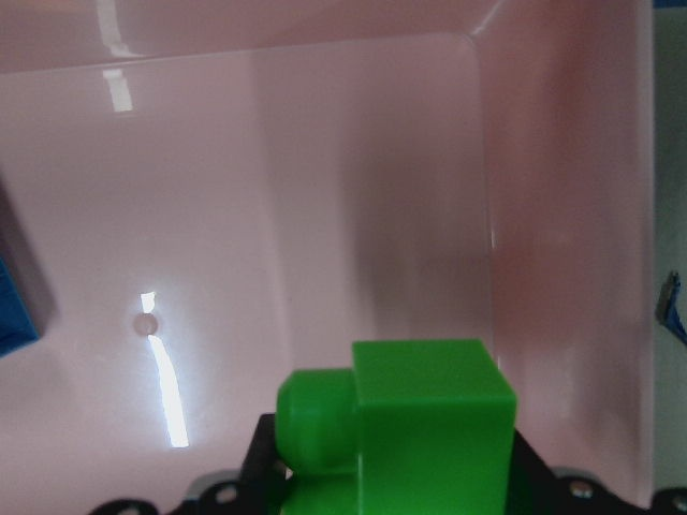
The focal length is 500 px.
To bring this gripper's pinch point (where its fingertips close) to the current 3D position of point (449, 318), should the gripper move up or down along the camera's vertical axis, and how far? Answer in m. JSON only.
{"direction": "up", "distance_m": 0.030}

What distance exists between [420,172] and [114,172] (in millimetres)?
133

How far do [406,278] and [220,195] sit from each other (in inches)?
3.53

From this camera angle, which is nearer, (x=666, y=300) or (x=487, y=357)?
(x=487, y=357)

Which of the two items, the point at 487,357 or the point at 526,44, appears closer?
the point at 487,357

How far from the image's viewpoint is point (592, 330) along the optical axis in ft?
0.716

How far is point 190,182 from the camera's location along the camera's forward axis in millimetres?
217

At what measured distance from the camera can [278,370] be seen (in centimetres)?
22.9

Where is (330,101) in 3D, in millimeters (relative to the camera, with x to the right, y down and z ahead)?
(-7, -67, 213)

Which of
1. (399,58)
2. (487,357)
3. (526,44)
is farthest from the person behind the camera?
(399,58)

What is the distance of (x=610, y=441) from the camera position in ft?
0.744

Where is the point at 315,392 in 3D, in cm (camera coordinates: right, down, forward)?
(-0.8, 3.5, 13.0)

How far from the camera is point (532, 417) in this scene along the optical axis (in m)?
0.230

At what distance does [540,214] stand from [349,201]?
8.0 cm

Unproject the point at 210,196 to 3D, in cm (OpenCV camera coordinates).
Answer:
(-5.9, -2.6, 21.8)

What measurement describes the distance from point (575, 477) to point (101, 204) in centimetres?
20.4

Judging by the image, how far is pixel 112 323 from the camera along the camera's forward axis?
22.5 cm

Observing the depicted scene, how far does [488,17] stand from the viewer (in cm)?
19.4

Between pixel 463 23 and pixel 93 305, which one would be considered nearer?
pixel 463 23

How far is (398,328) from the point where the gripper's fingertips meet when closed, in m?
0.073

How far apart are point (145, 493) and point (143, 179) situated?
0.484 ft

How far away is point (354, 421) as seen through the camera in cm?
12.5

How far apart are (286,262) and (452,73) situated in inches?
4.26

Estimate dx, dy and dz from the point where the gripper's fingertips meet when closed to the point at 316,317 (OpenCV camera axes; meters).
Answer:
(-0.025, -0.031, 0.066)

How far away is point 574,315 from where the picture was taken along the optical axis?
0.215 metres

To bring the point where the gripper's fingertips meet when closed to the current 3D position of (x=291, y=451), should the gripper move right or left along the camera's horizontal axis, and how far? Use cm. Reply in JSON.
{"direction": "left", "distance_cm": 2.5}

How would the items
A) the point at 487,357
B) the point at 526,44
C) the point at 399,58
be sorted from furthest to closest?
1. the point at 399,58
2. the point at 526,44
3. the point at 487,357
